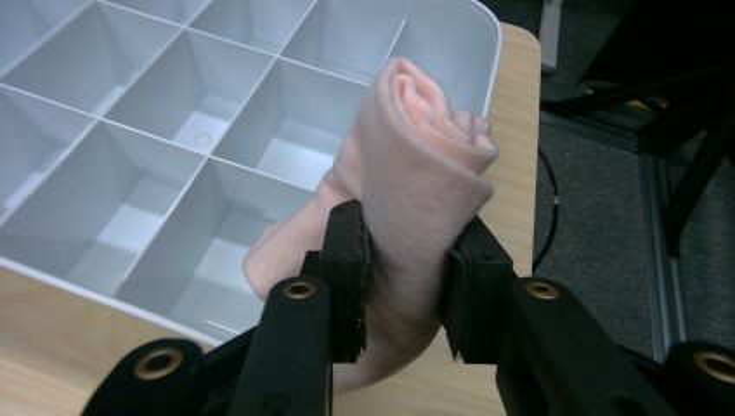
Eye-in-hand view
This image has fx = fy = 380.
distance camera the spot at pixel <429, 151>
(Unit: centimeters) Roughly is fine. 7 centimeters
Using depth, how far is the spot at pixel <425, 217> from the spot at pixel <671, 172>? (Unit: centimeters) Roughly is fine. 132 centimeters
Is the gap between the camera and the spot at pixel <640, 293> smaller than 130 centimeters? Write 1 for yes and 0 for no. 1
